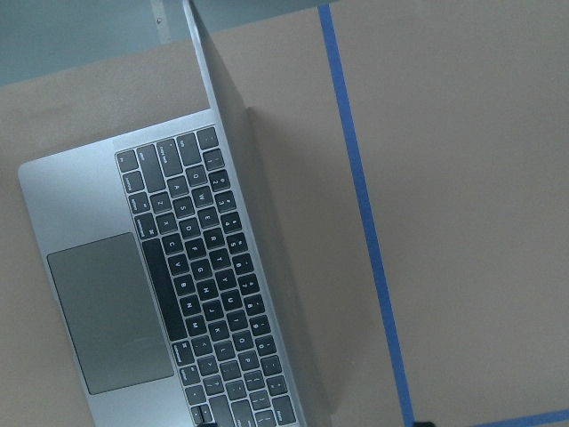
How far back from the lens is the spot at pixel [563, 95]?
roughly 34.3 centimetres

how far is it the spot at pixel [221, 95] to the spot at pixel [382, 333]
roughly 27.7 centimetres

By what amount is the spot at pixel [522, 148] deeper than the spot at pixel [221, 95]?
roughly 17.3 centimetres

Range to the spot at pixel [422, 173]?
roughly 35.9 centimetres

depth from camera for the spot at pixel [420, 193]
roughly 36.1 centimetres

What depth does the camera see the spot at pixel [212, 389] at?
roughly 36.9 centimetres

